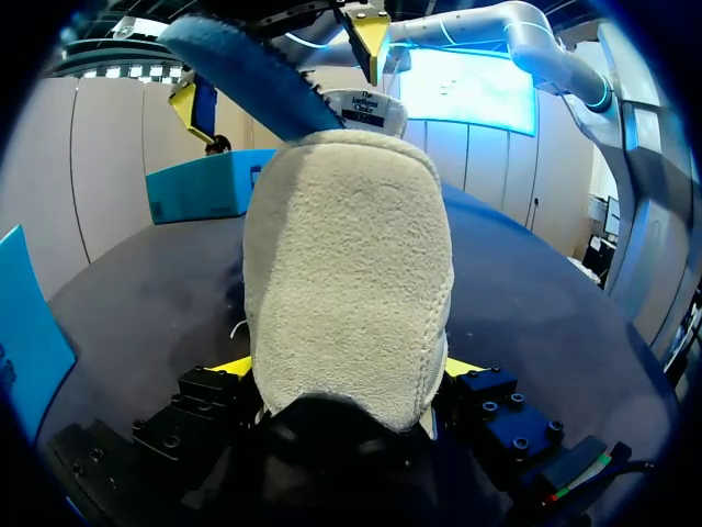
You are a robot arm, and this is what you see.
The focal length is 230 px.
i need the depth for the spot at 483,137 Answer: ~1.604 m
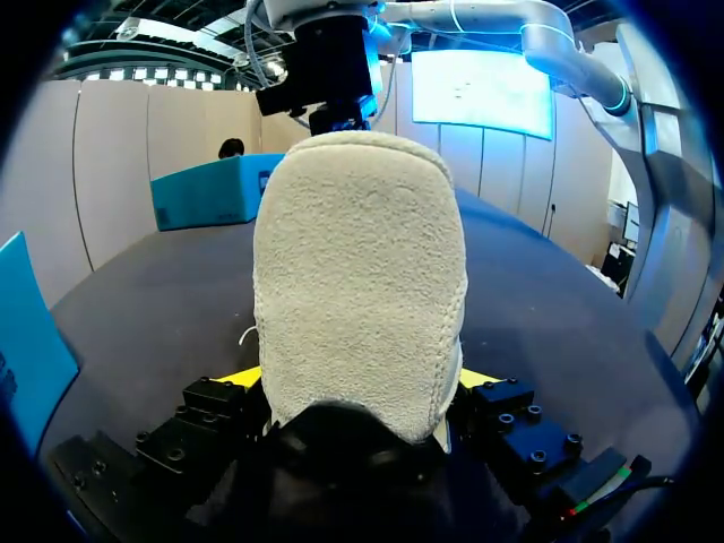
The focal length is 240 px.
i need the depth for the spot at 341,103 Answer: ~0.159 m
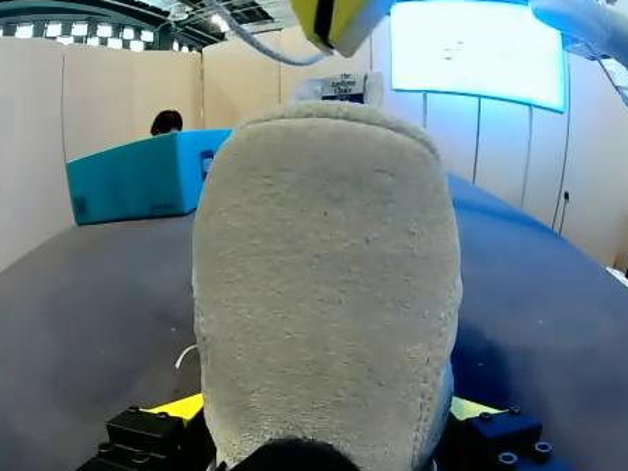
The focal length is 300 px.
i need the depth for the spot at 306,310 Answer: ~0.061 m
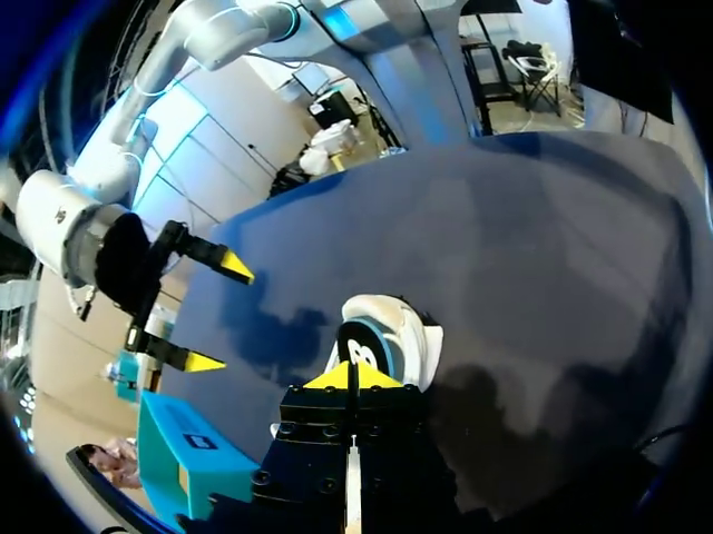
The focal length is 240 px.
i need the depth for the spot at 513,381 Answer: ~0.188 m
